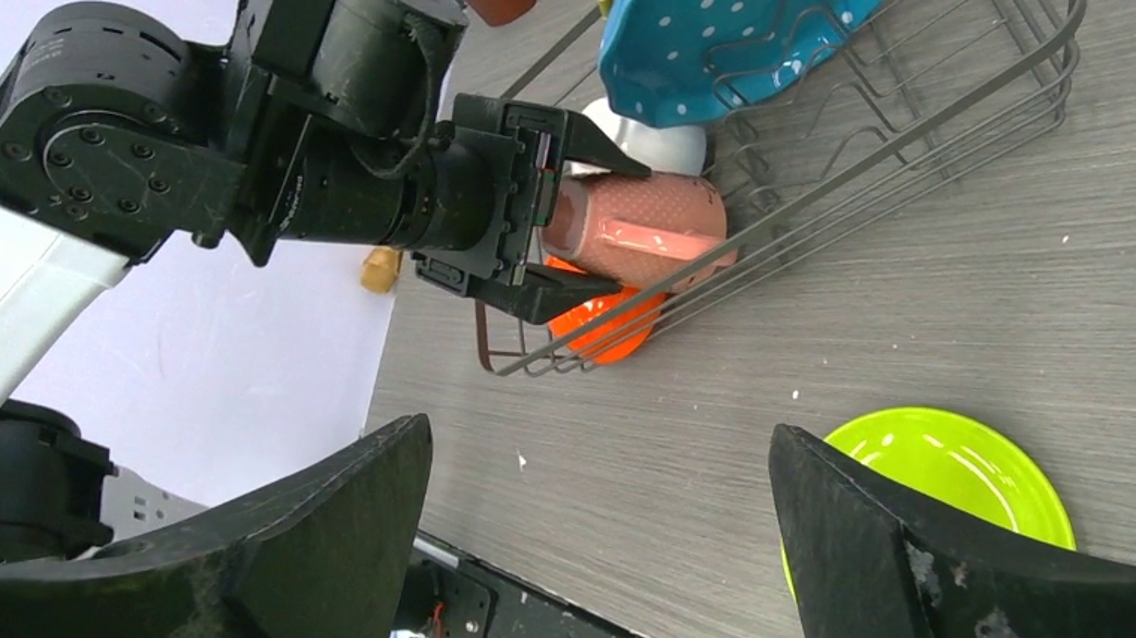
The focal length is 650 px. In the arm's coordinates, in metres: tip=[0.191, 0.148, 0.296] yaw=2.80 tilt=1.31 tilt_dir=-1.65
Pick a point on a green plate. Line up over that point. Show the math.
Green plate: pixel (924, 445)
Where the gripper would land: (963, 516)
Gap right in the image: about -0.012 m
Gap up in the image: about 0.038 m
Image right, in the arm's axes = (cos(yaw), sin(yaw)) = (cos(2.80), sin(2.80)) = (-0.942, 0.335)
Image up, in the arm's axes = (-sin(yaw), cos(yaw)) = (-0.335, -0.942)
Move = gap right * image right + gap up * image up = -0.012 * (-0.942, 0.335) + 0.038 * (-0.335, -0.942) = (-0.001, -0.040) m
New position = tip + move = (0.191, 0.148) + (-0.001, -0.040) = (0.190, 0.108) m
Distance to move = sqrt((-0.001)^2 + (-0.040)^2) = 0.040 m
Lined up to begin with (within 0.02 m)? 0.040 >= 0.02, so no
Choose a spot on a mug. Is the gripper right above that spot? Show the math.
Mug: pixel (638, 225)
Where the gripper would land: (963, 516)
Gap right in the image: about -0.117 m
Gap up in the image: about 0.166 m
Image right, in the arm's axes = (cos(yaw), sin(yaw)) = (cos(2.80), sin(2.80)) = (-0.942, 0.335)
Image up, in the arm's axes = (-sin(yaw), cos(yaw)) = (-0.335, -0.942)
Move = gap right * image right + gap up * image up = -0.117 * (-0.942, 0.335) + 0.166 * (-0.335, -0.942) = (0.055, -0.196) m
New position = tip + move = (0.191, 0.148) + (0.055, -0.196) = (0.246, -0.048) m
Distance to move = sqrt(0.055^2 + (-0.196)^2) = 0.204 m
Lined up (within 0.02 m)? 0.204 >= 0.02, so no
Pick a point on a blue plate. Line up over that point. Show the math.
Blue plate: pixel (699, 56)
Where the gripper would land: (963, 516)
Gap right in the image: about -0.088 m
Gap up in the image: about 0.297 m
Image right, in the arm's axes = (cos(yaw), sin(yaw)) = (cos(2.80), sin(2.80)) = (-0.942, 0.335)
Image up, in the arm's axes = (-sin(yaw), cos(yaw)) = (-0.335, -0.942)
Move = gap right * image right + gap up * image up = -0.088 * (-0.942, 0.335) + 0.297 * (-0.335, -0.942) = (-0.017, -0.309) m
New position = tip + move = (0.191, 0.148) + (-0.017, -0.309) = (0.174, -0.161) m
Distance to move = sqrt((-0.017)^2 + (-0.309)^2) = 0.309 m
Lined up to begin with (within 0.02 m)? 0.309 >= 0.02, so no
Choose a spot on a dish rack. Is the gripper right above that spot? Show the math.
Dish rack: pixel (862, 120)
Where the gripper would land: (963, 516)
Gap right in the image: about -0.021 m
Gap up in the image: about 0.265 m
Image right, in the arm's axes = (cos(yaw), sin(yaw)) = (cos(2.80), sin(2.80)) = (-0.942, 0.335)
Image up, in the arm's axes = (-sin(yaw), cos(yaw)) = (-0.335, -0.942)
Move = gap right * image right + gap up * image up = -0.021 * (-0.942, 0.335) + 0.265 * (-0.335, -0.942) = (-0.069, -0.257) m
New position = tip + move = (0.191, 0.148) + (-0.069, -0.257) = (0.122, -0.109) m
Distance to move = sqrt((-0.069)^2 + (-0.257)^2) = 0.266 m
Lined up (within 0.02 m)? 0.266 >= 0.02, so no
